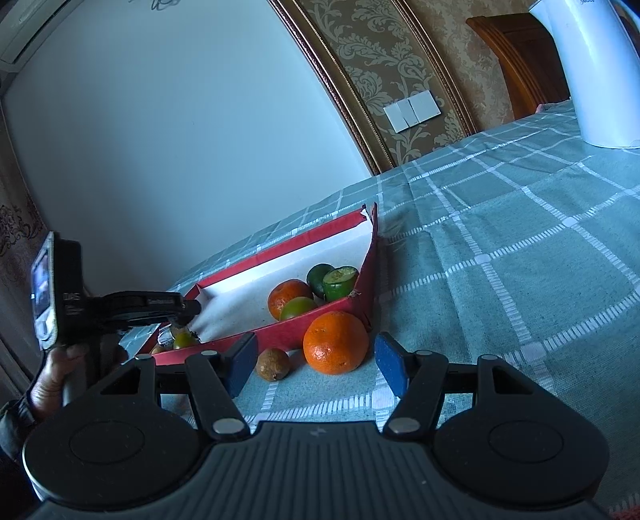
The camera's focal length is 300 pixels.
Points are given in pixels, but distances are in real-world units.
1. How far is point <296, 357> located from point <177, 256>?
0.950 m
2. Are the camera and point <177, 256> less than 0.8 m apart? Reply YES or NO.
NO
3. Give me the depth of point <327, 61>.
0.743 m
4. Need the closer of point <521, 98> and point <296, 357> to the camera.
point <296, 357>
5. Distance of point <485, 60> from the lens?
0.785 m
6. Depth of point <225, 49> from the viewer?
0.776 m
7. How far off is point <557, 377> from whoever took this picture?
0.105 m
